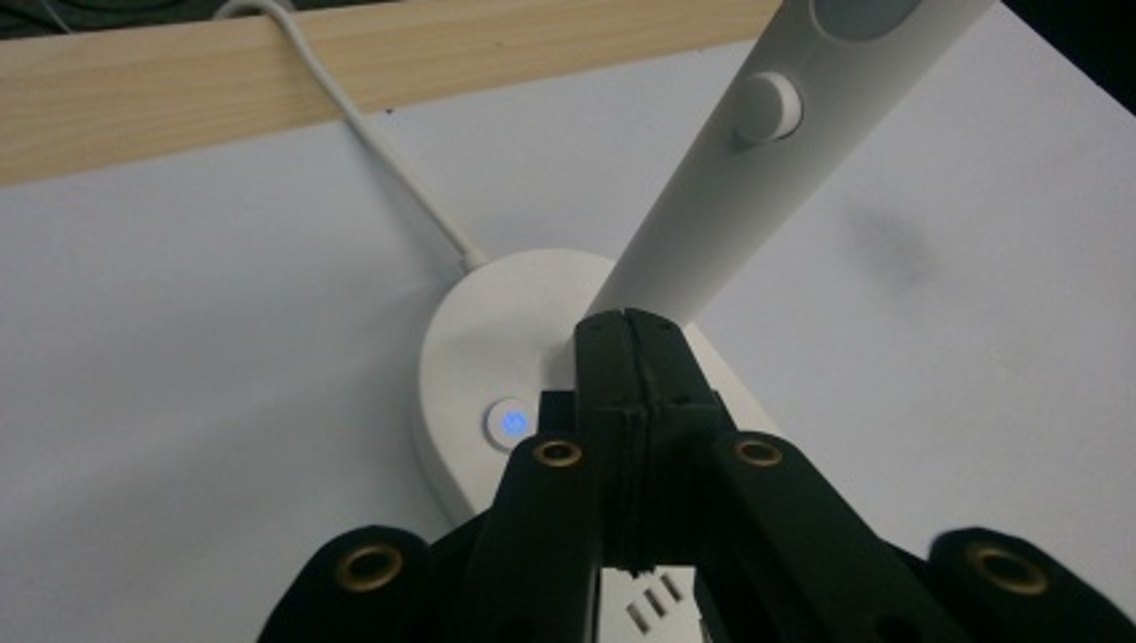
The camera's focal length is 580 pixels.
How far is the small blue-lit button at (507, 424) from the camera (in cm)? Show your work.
Physical size ≈ 1.4 cm
Opposite edges: (490, 442), (526, 406)
Size in pixels = √((526 − 490)² + (442 − 406)²) = 51 px
Distance from the camera = focal length × physical size / size in pixels = 580 × 1.4 / 51 = 15.9 cm
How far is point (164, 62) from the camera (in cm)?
25.2
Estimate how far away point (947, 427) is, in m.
0.258
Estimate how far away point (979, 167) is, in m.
0.374
